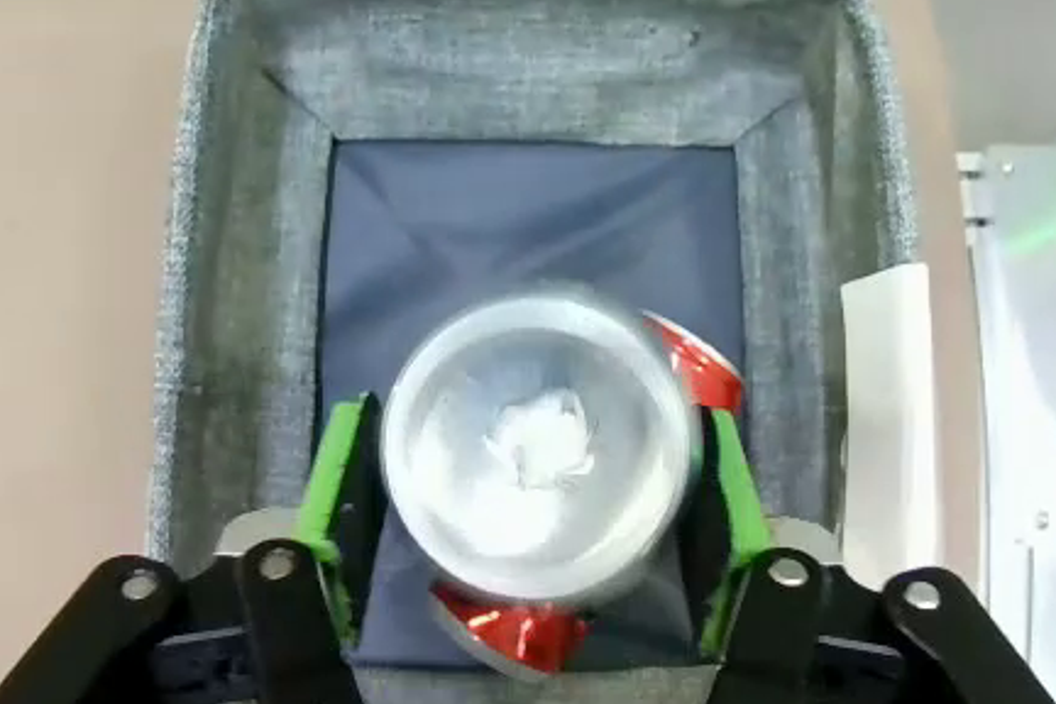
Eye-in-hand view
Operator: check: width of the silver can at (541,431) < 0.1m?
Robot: Yes.
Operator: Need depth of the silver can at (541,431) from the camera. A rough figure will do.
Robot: 0.13m.
